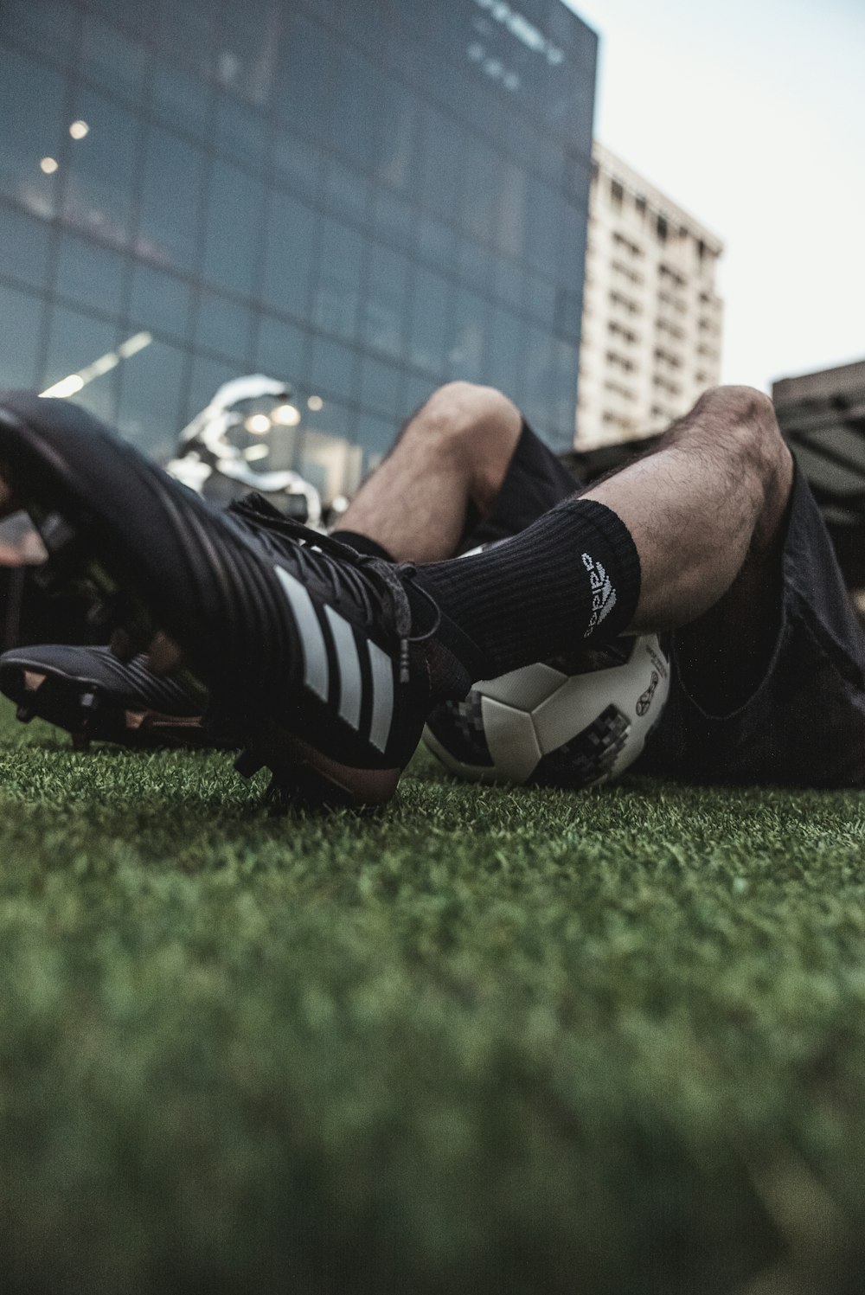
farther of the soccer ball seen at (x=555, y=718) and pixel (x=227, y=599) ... the soccer ball seen at (x=555, y=718)
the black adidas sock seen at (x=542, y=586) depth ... 82.5 cm
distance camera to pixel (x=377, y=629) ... 76.2 cm
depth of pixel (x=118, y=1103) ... 43.5 cm
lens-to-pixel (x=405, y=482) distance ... 122.3 cm
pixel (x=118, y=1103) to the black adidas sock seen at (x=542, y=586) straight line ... 48.3 cm
